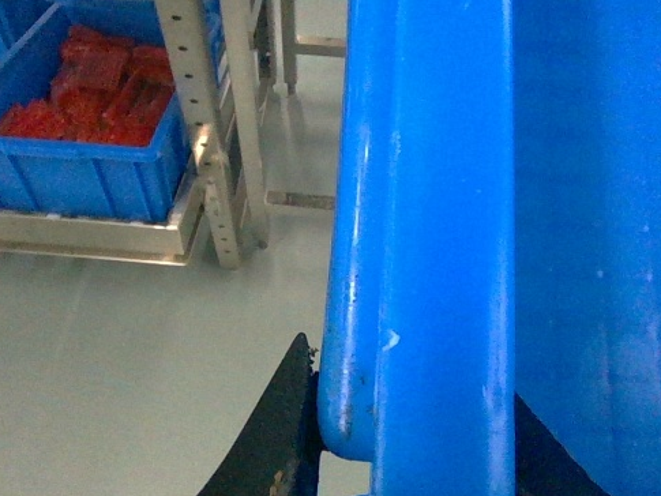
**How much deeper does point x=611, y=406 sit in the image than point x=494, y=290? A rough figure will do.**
15 cm

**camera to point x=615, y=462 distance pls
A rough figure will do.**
21 cm

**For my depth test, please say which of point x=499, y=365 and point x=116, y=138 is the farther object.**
Point x=116, y=138

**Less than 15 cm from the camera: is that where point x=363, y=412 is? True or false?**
True

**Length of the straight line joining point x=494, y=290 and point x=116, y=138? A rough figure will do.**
106 cm

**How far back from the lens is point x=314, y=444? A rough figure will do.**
8 cm

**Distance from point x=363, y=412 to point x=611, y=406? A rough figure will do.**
19 cm

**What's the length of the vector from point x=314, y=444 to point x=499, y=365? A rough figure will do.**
3 cm

